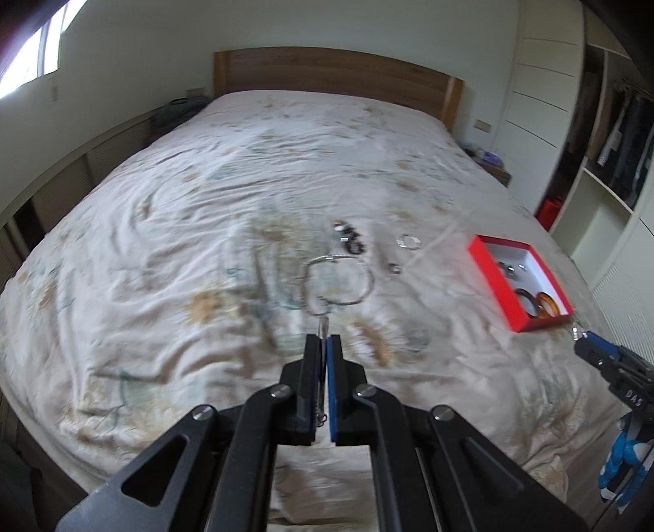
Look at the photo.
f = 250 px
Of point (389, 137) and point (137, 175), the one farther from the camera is point (389, 137).
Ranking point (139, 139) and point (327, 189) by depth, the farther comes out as point (139, 139).
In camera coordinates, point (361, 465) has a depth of 17 cm.
